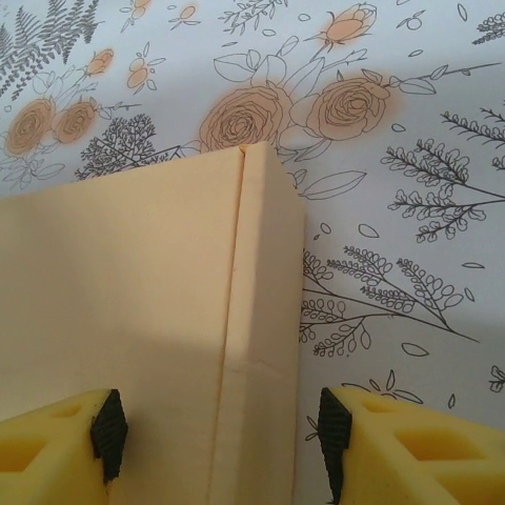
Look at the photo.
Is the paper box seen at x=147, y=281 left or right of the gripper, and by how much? Left by 1.9 centimeters.
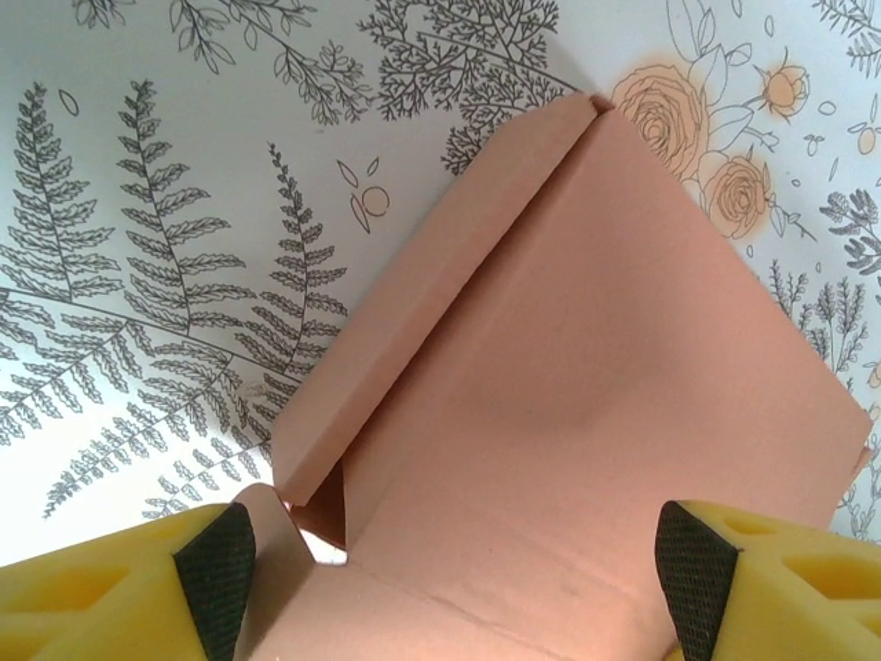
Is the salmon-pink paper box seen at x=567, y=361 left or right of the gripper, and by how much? Right by 2.3 centimeters.
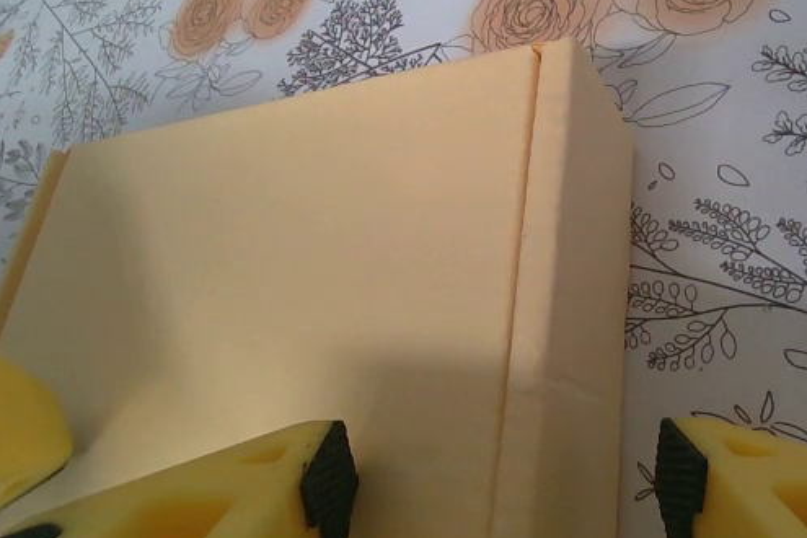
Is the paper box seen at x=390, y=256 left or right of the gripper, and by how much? Left by 1.9 centimeters.
